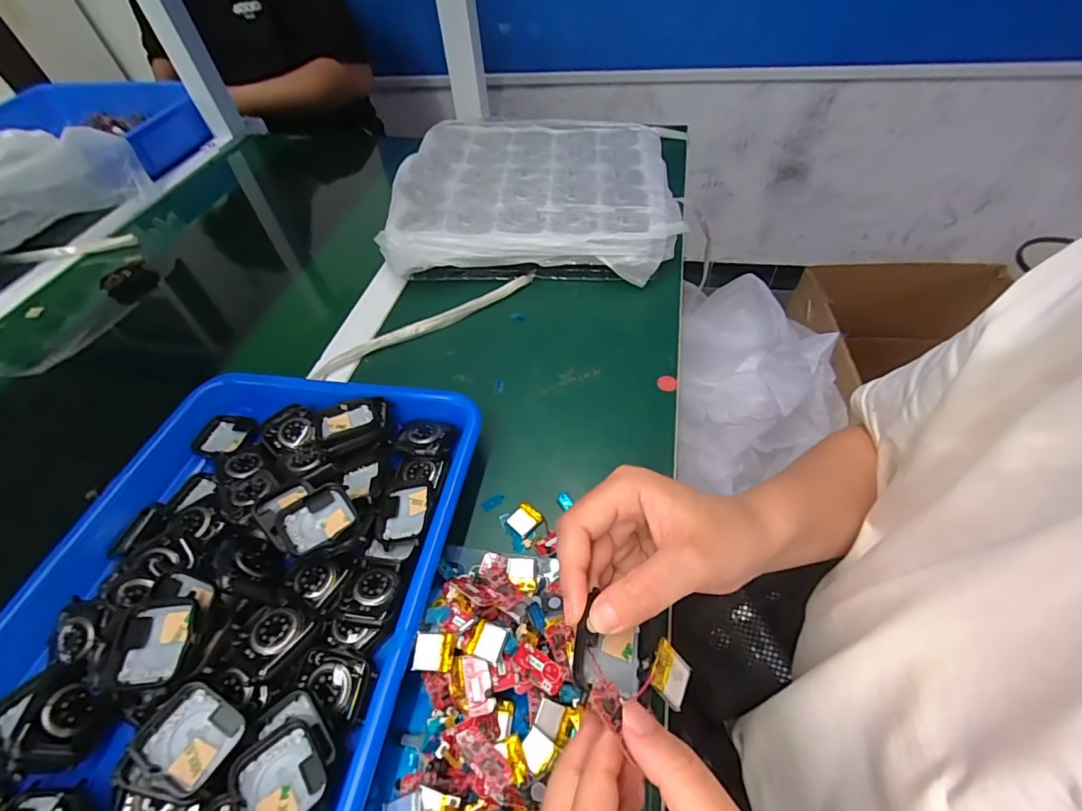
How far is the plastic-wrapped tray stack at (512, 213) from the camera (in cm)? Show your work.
Opposite edges: (387, 213), (686, 225)
True size ~ 33.5 cm
Apparent size = sqrt((686 - 387)**2 + (225 - 213)**2) = 299 px
Focal length ~ 470 px
Distance from the camera = focal length * true size / apparent size = 470 * 33.5 / 299 = 52.7 cm
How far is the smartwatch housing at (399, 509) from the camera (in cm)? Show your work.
Opposite edges: (402, 487), (402, 541)
True size ~ 3.5 cm
Apparent size = 541 - 487 = 54 px
Distance from the camera = focal length * true size / apparent size = 470 * 3.5 / 54 = 30.5 cm
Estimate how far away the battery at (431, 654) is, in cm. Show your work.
Opposite edges: (413, 652), (454, 652)
True size ~ 2.2 cm
Apparent size = 454 - 413 = 41 px
Distance from the camera = focal length * true size / apparent size = 470 * 2.2 / 41 = 25.2 cm
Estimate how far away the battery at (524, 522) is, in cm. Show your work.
Opposite edges: (535, 509), (515, 532)
True size ~ 2.1 cm
Apparent size = sqrt((535 - 515)**2 + (532 - 509)**2) = 30 px
Distance from the camera = focal length * true size / apparent size = 470 * 2.1 / 30 = 32.9 cm
